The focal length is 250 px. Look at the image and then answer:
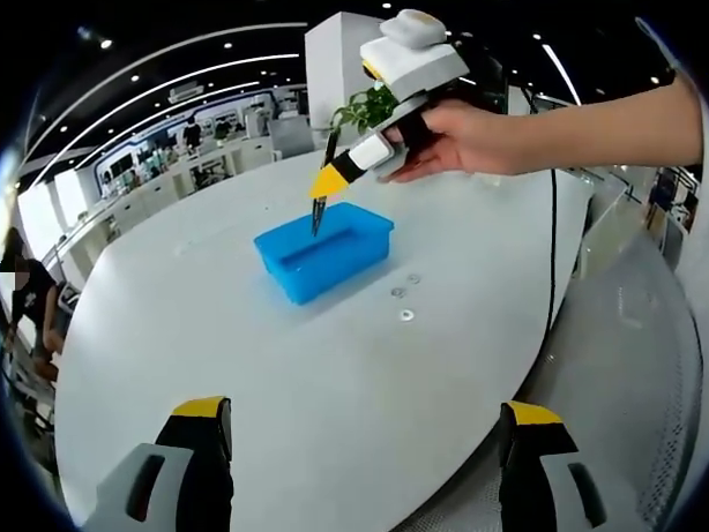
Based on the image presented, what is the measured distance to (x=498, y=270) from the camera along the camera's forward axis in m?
0.319

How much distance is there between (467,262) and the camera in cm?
33.8

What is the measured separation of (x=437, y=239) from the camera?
15.43 inches

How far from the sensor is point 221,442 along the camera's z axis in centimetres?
6.1

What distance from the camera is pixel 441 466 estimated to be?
0.135 meters

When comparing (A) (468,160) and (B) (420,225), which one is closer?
(A) (468,160)

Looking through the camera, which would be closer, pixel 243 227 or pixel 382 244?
pixel 382 244

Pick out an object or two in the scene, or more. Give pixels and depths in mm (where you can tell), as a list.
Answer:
- container (326,254)
- tweezers (316,216): 250 mm

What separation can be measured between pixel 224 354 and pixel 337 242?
0.795 feet

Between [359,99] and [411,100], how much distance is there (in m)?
0.653

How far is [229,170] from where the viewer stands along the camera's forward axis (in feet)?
12.138

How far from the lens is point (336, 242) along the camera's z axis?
1.300 ft

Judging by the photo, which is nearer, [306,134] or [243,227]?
[243,227]

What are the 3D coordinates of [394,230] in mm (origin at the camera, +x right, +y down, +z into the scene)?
(70, -63, 422)

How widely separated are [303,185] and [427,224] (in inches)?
15.82

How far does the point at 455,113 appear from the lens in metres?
0.144

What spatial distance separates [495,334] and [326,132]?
298.3 cm

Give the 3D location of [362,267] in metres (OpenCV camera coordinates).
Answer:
(0.010, 0.002, 0.332)
